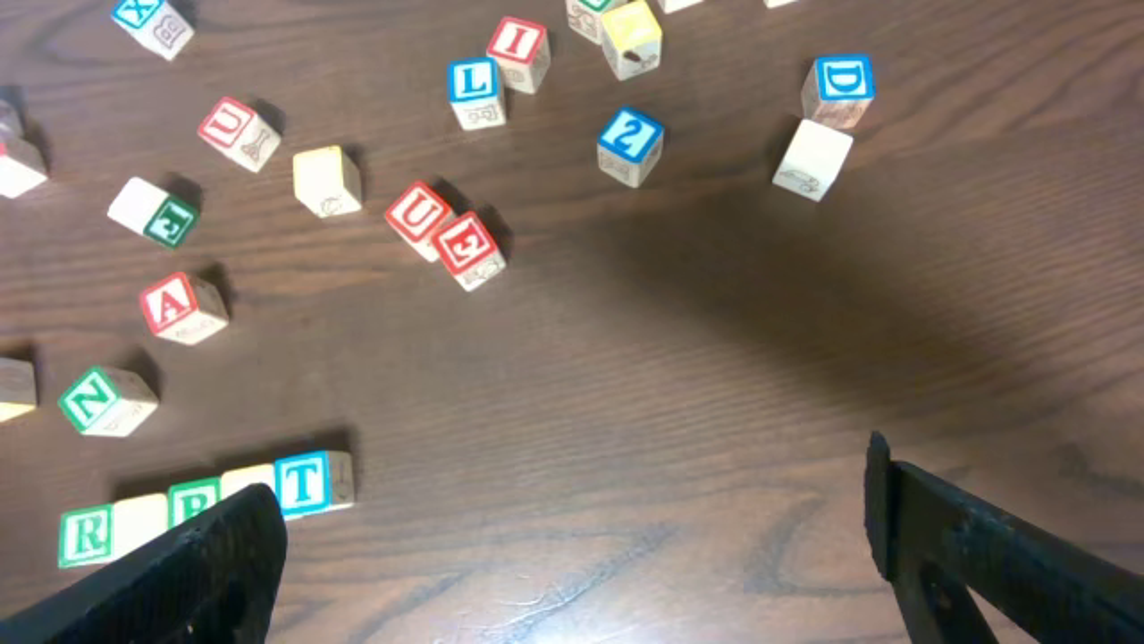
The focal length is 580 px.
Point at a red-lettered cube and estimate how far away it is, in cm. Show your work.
Location: (185, 310)
Edge pixels: (166, 279), (201, 340)
Size in the image = sqrt((201 - 166)^2 + (340 - 279)^2) = 70 px
Actual size: about 4.1 cm
Distance = focal length * actual size / size in the image = 580 * 4.1 / 70 = 34.0 cm
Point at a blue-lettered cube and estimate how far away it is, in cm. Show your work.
Location: (630, 151)
Edge pixels: (611, 174), (648, 119)
Size in the image = sqrt((648 - 611)^2 + (174 - 119)^2) = 66 px
Actual size: about 3.8 cm
Distance = focal length * actual size / size in the image = 580 * 3.8 / 66 = 33.4 cm
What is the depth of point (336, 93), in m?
0.402
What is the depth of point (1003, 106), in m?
0.356
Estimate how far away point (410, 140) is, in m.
0.387
